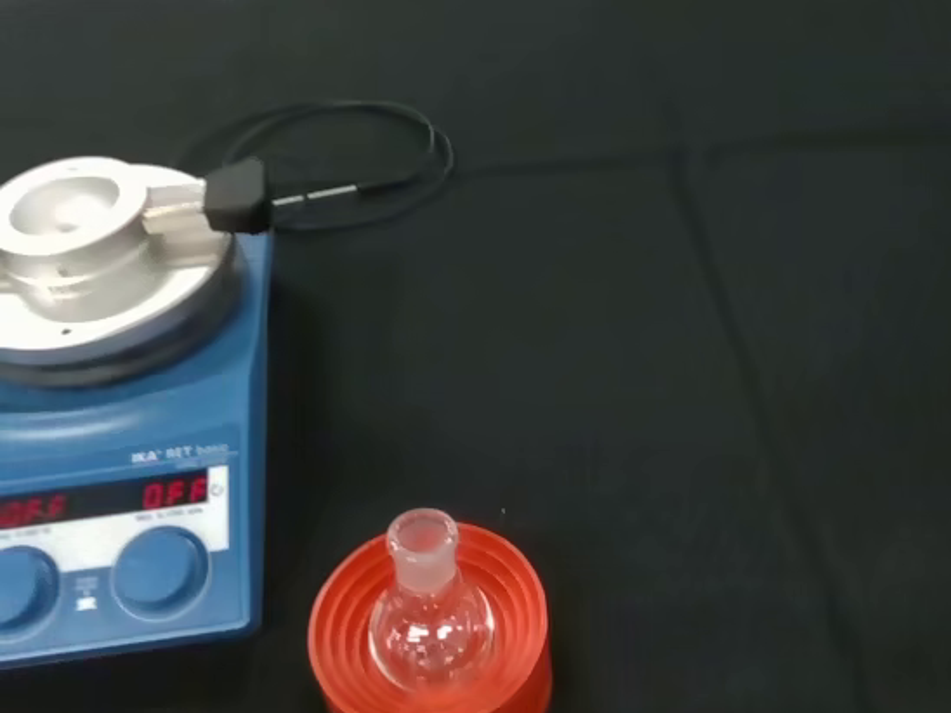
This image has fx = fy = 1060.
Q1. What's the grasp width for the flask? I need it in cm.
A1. 4.4 cm

